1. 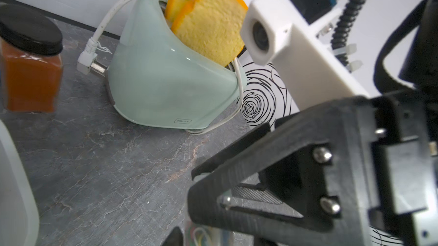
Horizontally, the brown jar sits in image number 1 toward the left.
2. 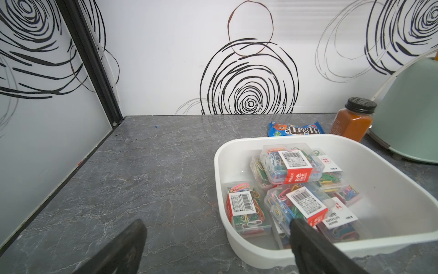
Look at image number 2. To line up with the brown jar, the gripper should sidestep right.
